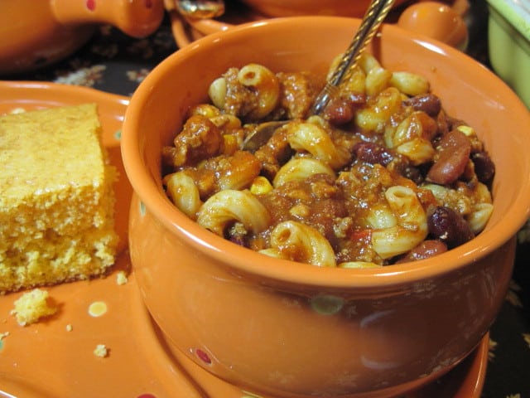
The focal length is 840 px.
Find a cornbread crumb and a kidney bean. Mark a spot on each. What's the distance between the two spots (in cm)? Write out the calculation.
Cornbread crumb: at (32, 307), depth ≈ 26.2 cm
Kidney bean: at (450, 158), depth ≈ 24.9 cm
Difference across the image ≈ 13.6 cm
Depth difference = 26.2 - 24.9 = 1.3 cm
Total distance = √(difference across the image² + depth difference²) = √(13.6² + 1.3²) = 13.7 cm
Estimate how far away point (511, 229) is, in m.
0.21
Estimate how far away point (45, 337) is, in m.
0.26
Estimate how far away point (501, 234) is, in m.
0.21
